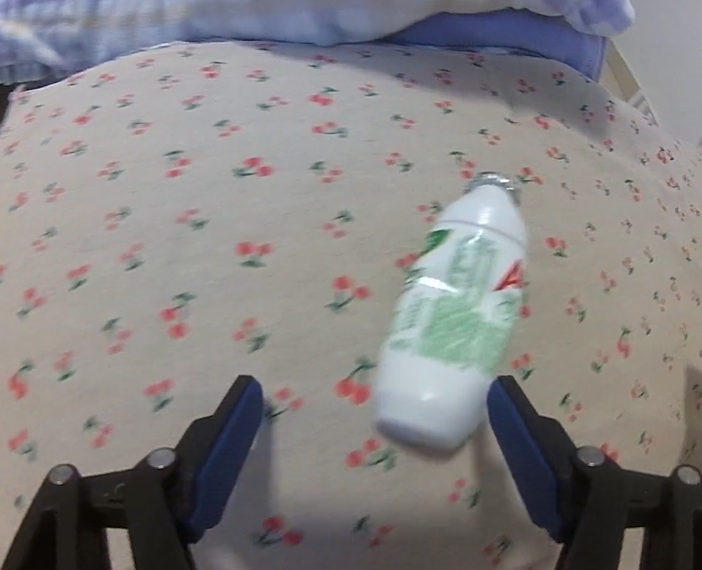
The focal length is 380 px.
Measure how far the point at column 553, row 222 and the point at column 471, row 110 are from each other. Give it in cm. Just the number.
8.8

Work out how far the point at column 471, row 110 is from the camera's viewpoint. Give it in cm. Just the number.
21.0

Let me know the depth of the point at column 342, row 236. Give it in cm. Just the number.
16.3

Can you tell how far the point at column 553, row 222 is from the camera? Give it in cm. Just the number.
18.6

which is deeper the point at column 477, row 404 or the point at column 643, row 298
point at column 643, row 298

